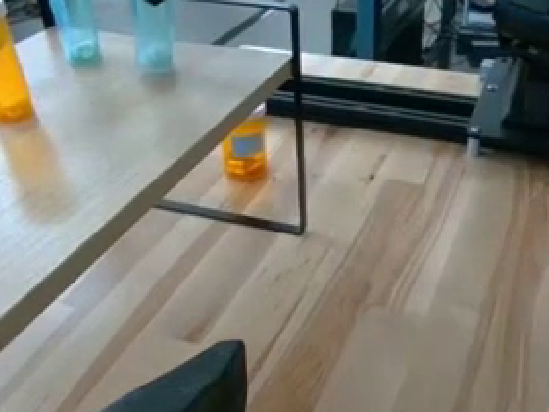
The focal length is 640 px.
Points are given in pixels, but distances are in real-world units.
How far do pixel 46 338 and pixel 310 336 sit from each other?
0.18 m

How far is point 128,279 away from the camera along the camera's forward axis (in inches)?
19.19

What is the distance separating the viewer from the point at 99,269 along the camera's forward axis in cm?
50.0

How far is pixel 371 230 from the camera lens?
1.689 ft

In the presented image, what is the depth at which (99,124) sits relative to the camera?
1.214 feet

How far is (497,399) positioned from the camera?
359 millimetres

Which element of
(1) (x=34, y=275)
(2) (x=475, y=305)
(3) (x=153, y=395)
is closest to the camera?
(3) (x=153, y=395)

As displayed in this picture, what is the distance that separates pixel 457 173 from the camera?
58.0 centimetres

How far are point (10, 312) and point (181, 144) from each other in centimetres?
13.2

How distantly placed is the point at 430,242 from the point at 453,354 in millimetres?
123

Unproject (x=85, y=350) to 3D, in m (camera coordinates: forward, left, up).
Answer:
(0.428, 0.122, -0.095)

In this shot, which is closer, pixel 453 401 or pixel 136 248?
pixel 453 401

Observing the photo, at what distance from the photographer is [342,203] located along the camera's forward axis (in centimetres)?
55.3

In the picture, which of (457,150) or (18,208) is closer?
(18,208)

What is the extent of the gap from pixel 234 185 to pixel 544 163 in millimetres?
293

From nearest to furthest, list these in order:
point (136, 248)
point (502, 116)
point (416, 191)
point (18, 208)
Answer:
point (18, 208) → point (136, 248) → point (416, 191) → point (502, 116)

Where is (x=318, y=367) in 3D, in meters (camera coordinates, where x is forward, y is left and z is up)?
(0.395, -0.028, -0.102)

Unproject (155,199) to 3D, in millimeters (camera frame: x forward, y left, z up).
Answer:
(313, 55, 3)

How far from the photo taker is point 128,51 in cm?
46.2

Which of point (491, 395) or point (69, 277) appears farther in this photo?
point (491, 395)

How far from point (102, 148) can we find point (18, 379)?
168 millimetres

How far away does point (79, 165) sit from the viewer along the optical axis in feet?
1.09
